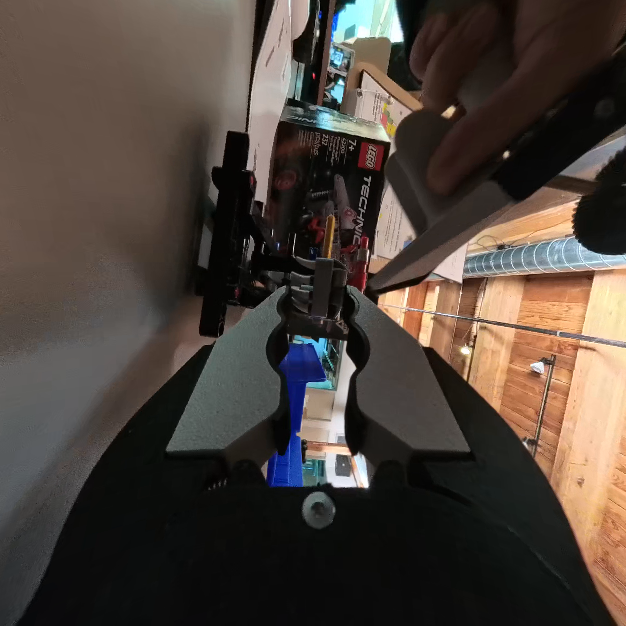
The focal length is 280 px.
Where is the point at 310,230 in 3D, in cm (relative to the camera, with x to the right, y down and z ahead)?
(-0.1, -10.8, 36.3)

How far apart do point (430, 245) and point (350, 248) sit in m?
0.256

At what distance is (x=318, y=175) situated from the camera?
350 mm

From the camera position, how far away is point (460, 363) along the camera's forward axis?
4301mm

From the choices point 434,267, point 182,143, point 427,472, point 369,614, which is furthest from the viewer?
point 434,267

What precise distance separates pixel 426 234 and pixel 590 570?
12.107ft

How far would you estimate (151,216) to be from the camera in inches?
3.29

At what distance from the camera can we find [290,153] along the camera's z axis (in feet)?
1.132

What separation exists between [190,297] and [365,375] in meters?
0.083

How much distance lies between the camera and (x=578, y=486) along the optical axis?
2.188 metres

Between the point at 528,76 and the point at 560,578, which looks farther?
the point at 528,76

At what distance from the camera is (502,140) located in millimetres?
105

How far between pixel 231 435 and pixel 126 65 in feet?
0.286

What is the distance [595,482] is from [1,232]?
3414mm

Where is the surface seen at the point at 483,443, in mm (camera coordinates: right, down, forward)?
(40, 30, 64)

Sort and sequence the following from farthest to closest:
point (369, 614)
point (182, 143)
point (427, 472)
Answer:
point (182, 143)
point (427, 472)
point (369, 614)

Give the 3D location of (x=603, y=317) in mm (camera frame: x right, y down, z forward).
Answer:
(2225, 26, 2095)

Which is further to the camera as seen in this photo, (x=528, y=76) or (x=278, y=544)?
(x=528, y=76)

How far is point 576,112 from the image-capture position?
94mm

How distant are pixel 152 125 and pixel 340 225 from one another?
30.4 cm

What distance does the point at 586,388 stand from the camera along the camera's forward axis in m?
2.130

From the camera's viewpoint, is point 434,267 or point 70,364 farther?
point 434,267

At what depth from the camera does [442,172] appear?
0.375ft
